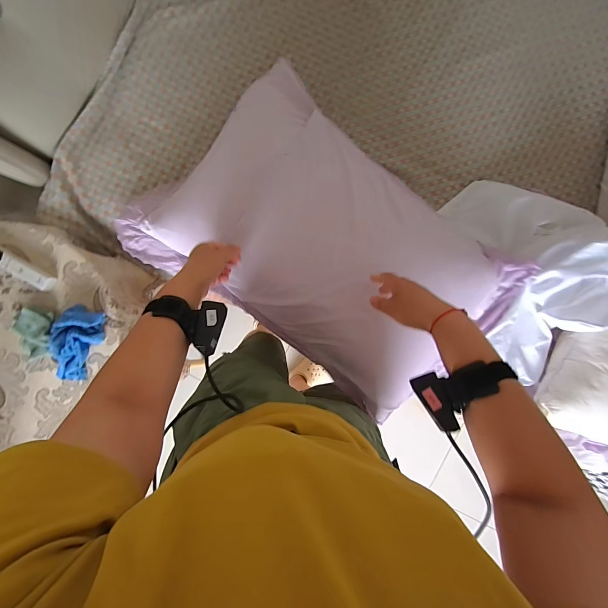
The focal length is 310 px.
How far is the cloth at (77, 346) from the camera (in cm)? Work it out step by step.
Endpoints: (77, 305), (77, 381)
Real span ≈ 15.2 cm
Apparent span = 381 - 305 = 76 px
Distance from the camera = focal length × real span / apparent span = 310 × 15.2 / 76 = 62.0 cm
